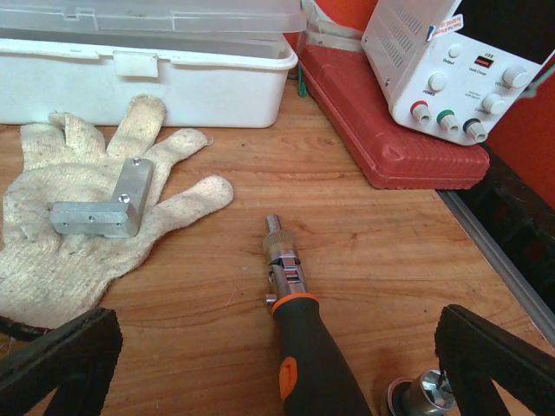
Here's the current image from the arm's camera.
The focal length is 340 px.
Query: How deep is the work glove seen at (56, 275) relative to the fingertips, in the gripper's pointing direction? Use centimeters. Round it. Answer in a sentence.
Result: The fingertips would come level with the work glove seen at (56, 275) after a forward move of 7 centimeters.
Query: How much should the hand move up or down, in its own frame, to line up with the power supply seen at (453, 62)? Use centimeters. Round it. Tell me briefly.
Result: Move 6 centimeters up.
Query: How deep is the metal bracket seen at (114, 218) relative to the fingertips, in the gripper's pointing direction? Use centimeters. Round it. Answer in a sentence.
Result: The fingertips would come level with the metal bracket seen at (114, 218) after a forward move of 10 centimeters.
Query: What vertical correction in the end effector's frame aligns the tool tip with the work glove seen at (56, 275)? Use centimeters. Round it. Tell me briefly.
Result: The gripper should go 4 centimeters down.
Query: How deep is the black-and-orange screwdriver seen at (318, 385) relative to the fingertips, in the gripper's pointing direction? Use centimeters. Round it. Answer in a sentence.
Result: The fingertips would come level with the black-and-orange screwdriver seen at (318, 385) after a forward move of 2 centimeters.
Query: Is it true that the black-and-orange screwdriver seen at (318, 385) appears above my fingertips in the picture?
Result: No.
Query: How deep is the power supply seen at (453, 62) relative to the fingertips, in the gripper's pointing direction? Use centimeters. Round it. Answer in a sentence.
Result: The fingertips would come level with the power supply seen at (453, 62) after a forward move of 21 centimeters.
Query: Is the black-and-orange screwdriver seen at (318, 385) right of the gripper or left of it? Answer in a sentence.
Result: With the gripper as reference, the black-and-orange screwdriver seen at (318, 385) sits to the right.
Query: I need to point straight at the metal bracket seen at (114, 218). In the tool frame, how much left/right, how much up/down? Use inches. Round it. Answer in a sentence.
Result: It's 4 inches to the left and 1 inch down in the gripper's frame.
